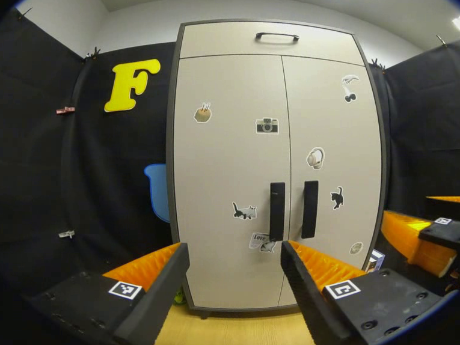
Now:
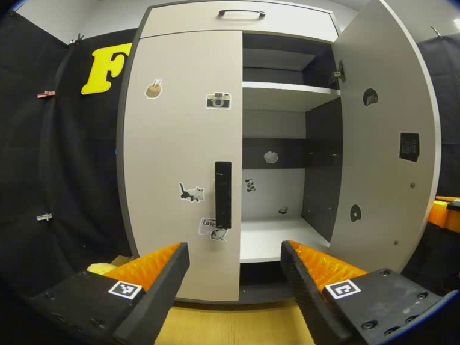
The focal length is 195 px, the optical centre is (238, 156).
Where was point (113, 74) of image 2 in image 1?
[138, 91]
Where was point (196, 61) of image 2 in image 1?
[242, 85]
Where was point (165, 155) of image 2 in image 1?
[218, 177]
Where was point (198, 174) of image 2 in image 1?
[251, 194]
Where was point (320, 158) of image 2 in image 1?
hidden
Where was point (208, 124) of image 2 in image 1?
[259, 148]
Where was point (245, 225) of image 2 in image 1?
hidden
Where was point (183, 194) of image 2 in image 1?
[236, 213]
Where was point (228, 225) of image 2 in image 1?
[279, 238]
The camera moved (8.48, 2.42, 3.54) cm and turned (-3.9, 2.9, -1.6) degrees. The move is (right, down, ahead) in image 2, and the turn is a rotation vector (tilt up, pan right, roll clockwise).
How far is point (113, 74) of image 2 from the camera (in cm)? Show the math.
In image 1: (138, 91)
Lens distortion: too large to triangulate
Estimated depth ≈ 70.2 cm
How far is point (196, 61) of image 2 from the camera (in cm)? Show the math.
In image 1: (242, 85)
Lens distortion: too large to triangulate
Estimated depth ≈ 36.8 cm
